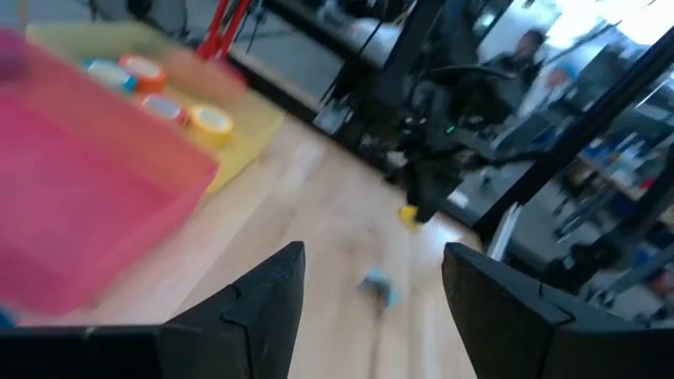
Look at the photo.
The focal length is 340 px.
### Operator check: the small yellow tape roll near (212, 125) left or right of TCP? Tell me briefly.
The answer is left.

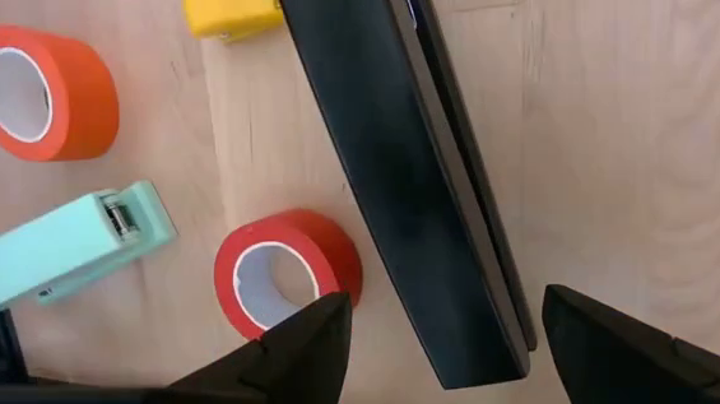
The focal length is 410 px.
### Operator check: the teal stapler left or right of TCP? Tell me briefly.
The answer is left.

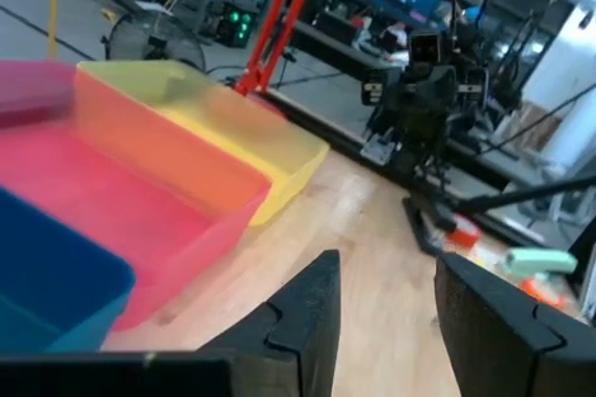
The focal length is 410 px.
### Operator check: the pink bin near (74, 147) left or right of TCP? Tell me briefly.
The answer is left.

